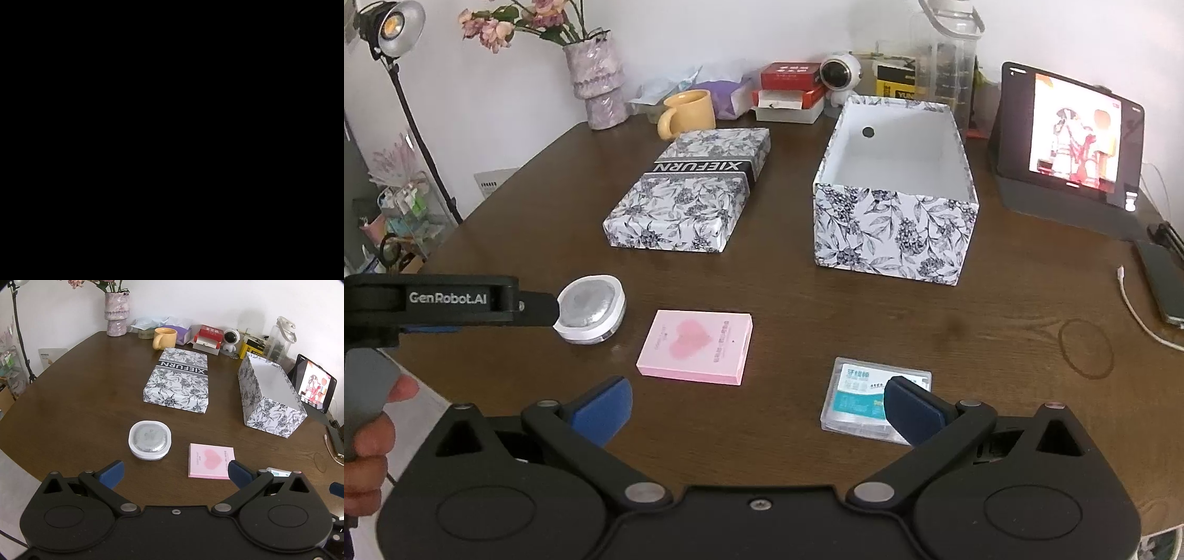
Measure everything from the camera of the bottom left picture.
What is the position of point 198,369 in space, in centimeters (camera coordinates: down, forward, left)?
(-16.3, 47.3, -7.1)

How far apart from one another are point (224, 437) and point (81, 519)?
0.351 metres

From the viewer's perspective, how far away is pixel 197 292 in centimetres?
55.9

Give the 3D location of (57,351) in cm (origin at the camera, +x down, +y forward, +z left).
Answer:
(-52.5, 88.0, 87.4)

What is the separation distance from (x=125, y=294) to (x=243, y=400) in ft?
2.196

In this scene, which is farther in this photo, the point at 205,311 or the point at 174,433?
the point at 205,311

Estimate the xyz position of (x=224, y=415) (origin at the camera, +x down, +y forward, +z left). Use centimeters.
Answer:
(-1.9, 41.1, -13.2)

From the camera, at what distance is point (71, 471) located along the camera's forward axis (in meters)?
0.256

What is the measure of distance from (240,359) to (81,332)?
94.0 centimetres

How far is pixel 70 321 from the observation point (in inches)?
28.19

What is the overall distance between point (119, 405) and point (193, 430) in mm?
192

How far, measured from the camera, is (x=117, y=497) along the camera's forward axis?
6.7 centimetres

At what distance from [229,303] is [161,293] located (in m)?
0.325

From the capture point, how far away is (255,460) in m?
0.330

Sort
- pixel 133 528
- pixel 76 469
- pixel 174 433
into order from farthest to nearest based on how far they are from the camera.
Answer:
pixel 174 433
pixel 76 469
pixel 133 528

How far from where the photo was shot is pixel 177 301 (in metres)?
0.611

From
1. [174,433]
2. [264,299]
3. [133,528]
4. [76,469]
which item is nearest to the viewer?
[133,528]

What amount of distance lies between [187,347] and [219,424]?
439 millimetres

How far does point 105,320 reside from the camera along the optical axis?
70.5cm

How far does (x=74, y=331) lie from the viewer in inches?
30.14

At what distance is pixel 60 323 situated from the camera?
723mm

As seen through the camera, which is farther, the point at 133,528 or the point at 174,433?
the point at 174,433

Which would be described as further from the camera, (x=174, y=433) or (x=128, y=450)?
(x=174, y=433)
